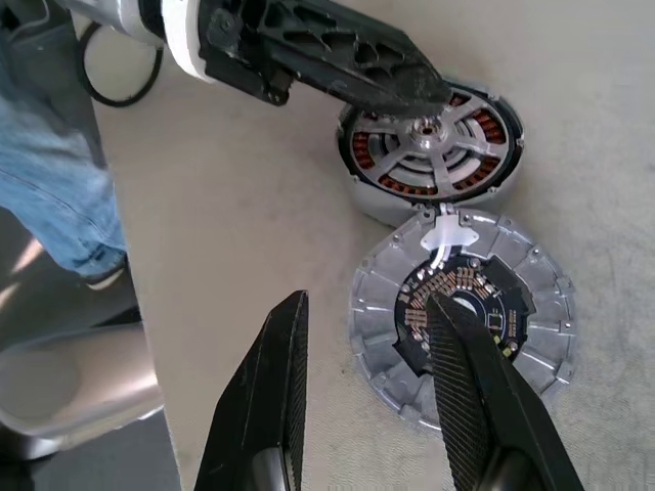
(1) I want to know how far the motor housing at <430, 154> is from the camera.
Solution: About 19.2 centimetres from the camera.
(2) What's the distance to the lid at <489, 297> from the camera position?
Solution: That's 16.4 centimetres.
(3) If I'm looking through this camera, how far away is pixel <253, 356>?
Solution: Around 7.6 centimetres.
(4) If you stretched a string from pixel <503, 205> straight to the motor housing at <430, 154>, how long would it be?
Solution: 4.4 centimetres or so.
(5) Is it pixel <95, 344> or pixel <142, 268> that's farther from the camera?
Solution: Pixel <95, 344> is further.
